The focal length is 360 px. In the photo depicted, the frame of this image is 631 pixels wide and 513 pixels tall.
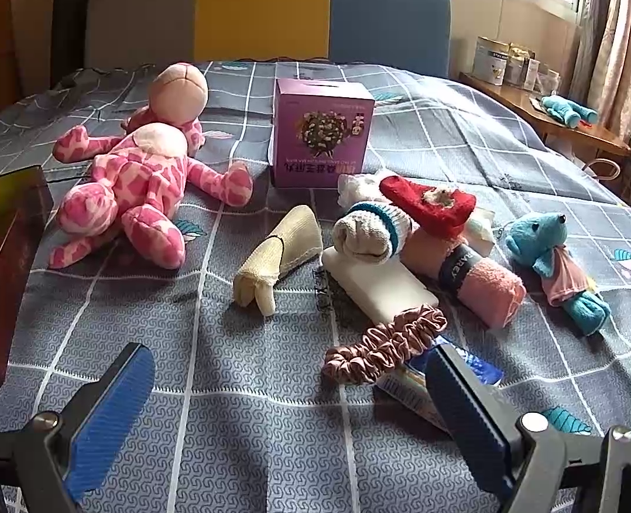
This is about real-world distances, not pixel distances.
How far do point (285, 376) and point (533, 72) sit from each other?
1.521 m

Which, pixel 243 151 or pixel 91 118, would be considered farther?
pixel 91 118

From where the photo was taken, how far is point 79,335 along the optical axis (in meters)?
0.227

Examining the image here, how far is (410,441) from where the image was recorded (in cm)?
20.0

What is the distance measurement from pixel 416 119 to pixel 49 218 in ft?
1.939

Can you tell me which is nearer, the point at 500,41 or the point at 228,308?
the point at 228,308

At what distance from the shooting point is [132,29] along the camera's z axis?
802 millimetres

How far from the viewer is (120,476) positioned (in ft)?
0.513

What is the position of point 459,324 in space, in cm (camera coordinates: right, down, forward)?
(12.2, 5.8, 28.3)

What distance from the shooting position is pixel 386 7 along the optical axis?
0.835m

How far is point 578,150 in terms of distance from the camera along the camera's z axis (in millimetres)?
909

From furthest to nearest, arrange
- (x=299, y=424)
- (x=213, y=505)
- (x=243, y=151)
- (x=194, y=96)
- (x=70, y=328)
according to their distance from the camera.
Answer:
(x=243, y=151), (x=194, y=96), (x=70, y=328), (x=299, y=424), (x=213, y=505)

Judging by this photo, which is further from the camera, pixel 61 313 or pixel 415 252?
pixel 415 252

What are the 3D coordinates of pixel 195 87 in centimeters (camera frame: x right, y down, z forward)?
(-13.4, -19.2, 35.9)

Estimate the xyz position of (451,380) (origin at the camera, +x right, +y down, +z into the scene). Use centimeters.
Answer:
(3.9, 3.6, 9.4)

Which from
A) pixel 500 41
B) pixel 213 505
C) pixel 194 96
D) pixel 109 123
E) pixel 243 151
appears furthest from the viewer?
pixel 500 41

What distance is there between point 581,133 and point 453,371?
113.2 centimetres

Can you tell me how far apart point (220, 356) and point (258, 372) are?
2.9 cm

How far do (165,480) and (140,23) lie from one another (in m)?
1.112

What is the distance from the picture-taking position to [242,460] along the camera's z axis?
178mm

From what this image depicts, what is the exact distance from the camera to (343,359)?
0.228 meters

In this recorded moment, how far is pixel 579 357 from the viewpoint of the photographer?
0.257 m

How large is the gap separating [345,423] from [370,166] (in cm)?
36.1
